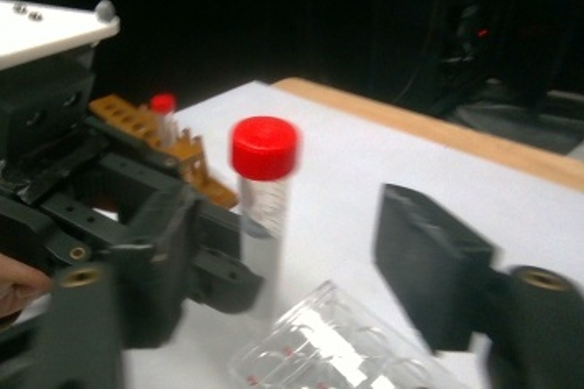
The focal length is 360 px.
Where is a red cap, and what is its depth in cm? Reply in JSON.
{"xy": [264, 135], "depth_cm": 10.4}
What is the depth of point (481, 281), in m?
0.07
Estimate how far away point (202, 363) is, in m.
0.26
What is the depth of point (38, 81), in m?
0.14
